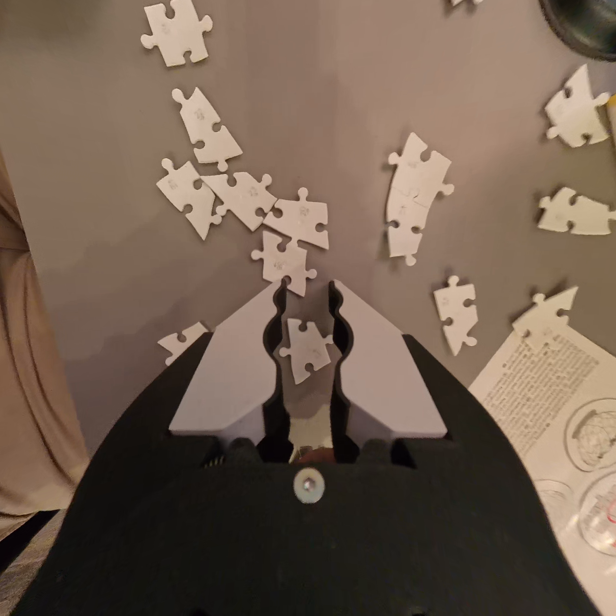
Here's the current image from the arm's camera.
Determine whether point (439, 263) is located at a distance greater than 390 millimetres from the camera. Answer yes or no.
no

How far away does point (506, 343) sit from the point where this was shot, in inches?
around 6.3 inches

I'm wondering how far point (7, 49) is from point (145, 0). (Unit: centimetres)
around 8.1 centimetres

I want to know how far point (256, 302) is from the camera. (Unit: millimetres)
around 111 millimetres

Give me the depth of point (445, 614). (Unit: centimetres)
around 3.6 centimetres

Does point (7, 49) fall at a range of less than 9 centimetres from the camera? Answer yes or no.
no

